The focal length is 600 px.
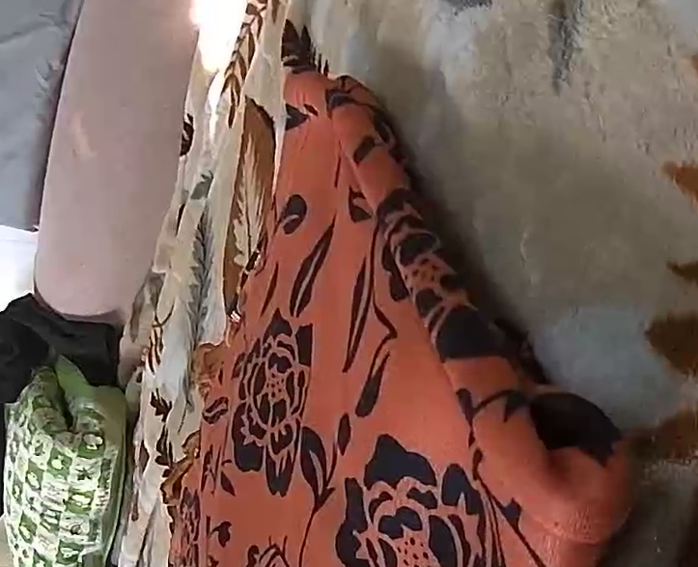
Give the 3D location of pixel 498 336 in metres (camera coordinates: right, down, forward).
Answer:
(0.031, 0.010, 0.121)

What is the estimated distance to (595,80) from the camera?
0.437 ft

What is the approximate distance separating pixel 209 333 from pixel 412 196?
1.115ft

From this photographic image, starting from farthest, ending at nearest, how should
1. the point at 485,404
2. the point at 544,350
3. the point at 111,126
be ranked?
the point at 111,126
the point at 544,350
the point at 485,404

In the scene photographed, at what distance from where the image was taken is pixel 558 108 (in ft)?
0.472

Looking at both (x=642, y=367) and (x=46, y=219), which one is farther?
(x=46, y=219)

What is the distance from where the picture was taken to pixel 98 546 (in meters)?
0.726

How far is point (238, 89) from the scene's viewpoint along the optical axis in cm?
52.3

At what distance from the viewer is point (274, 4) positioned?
427 millimetres

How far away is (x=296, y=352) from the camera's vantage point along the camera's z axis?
0.228 meters

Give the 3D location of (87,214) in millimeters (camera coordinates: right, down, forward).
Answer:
(-320, -98, 687)

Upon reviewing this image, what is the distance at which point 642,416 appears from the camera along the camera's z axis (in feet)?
0.348

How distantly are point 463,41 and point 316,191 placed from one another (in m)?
0.084

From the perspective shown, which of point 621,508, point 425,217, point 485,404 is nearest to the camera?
point 621,508

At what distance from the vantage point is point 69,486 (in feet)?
2.238

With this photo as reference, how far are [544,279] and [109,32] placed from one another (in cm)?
64.0

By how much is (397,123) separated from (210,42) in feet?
1.412

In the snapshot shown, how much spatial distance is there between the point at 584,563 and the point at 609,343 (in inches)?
1.92

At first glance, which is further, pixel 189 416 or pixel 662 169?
pixel 189 416

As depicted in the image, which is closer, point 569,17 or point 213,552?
point 569,17

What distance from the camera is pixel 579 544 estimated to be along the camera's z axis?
84 mm

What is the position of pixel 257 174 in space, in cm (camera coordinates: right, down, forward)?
(-6.5, -8.0, 42.3)

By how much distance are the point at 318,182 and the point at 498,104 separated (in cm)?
8.8
